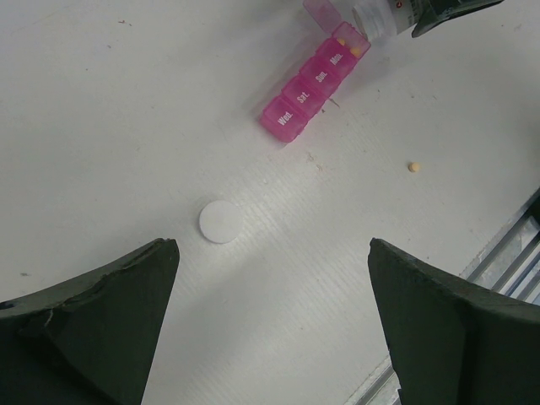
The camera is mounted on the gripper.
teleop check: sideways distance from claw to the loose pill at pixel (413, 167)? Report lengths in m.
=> 0.153 m to the right
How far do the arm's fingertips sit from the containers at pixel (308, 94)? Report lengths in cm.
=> Around 21.0 cm
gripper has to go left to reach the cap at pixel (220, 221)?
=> Yes
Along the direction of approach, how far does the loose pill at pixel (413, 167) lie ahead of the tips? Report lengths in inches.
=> Around 7.1 in
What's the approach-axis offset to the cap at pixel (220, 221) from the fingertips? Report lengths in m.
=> Around 0.099 m
